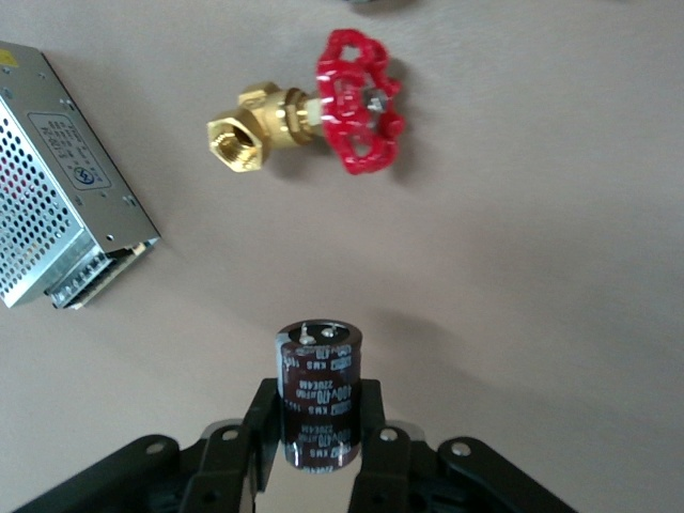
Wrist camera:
The way the dark brown capacitor must go, vertically in the frame, to land at the metal power supply is up.
Measured against the dark brown capacitor, the metal power supply falls to the left in the image.
Judged by distance to the camera, the dark brown capacitor versus the metal power supply is closer.
